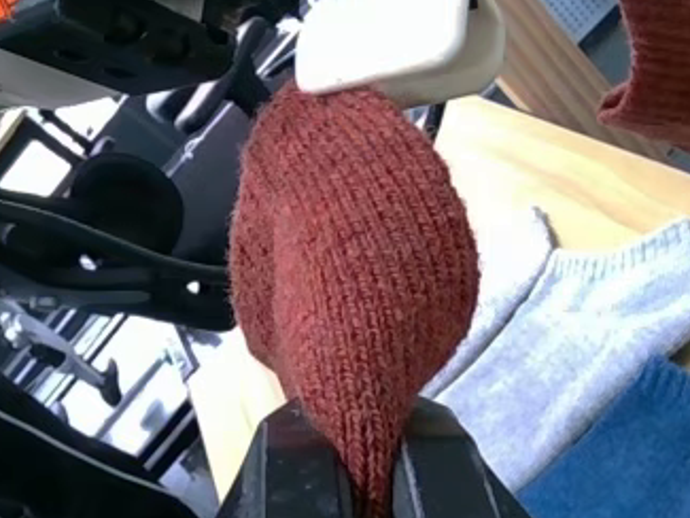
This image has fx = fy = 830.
Quick one: depth of point (451, 432)?
A. 0.078 meters
B. 0.048 meters
=> A. 0.078 meters
What's the z-distance of point (366, 52) from the camera?
A. 0.028 meters
B. 0.167 meters
C. 0.051 meters
D. 0.092 meters
=> D. 0.092 meters
From this vantage point, how far off is point (514, 336)?
A. 0.768 meters
B. 0.546 meters
C. 0.277 meters
D. 0.389 meters
=> D. 0.389 meters
